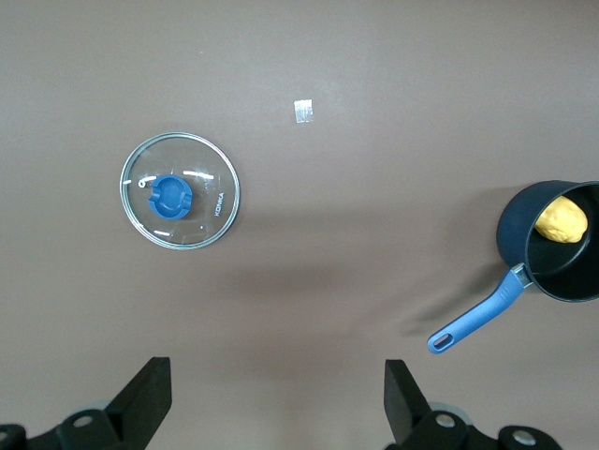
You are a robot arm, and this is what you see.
Prompt: What's the range from the camera to the potato? If it isn't there, say "can't see it".
Response: 51.8 cm.

Prompt: Where in the image can you see the pot? If it isn't there, say "can't see it".
Response: <557, 247>

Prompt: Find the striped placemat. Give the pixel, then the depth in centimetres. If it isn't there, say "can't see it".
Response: can't see it

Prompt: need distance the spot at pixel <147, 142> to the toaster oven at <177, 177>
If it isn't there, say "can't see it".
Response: can't see it

